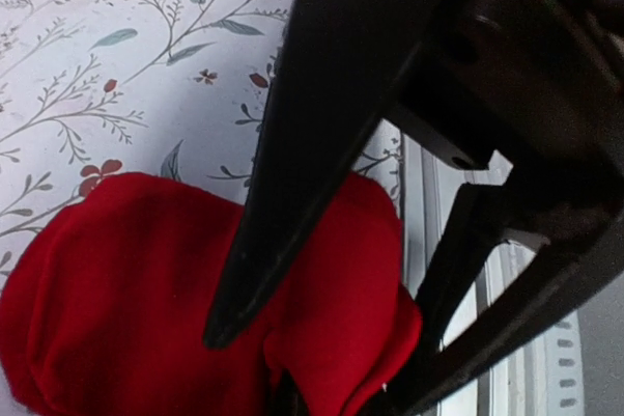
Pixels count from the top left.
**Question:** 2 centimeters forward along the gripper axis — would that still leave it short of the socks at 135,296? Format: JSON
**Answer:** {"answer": false}

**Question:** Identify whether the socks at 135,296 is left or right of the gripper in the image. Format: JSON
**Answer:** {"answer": "left"}

